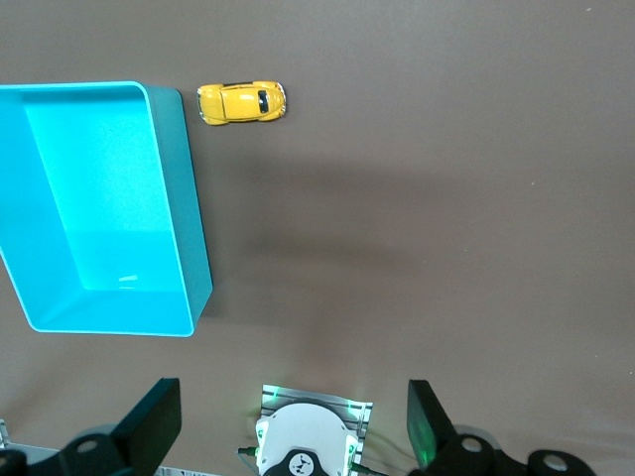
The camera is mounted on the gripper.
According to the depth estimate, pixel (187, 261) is 19.1 inches from the camera.
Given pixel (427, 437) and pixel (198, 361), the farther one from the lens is pixel (198, 361).
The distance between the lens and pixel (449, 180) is 19.7 inches.
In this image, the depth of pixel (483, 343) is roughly 23.5 inches.
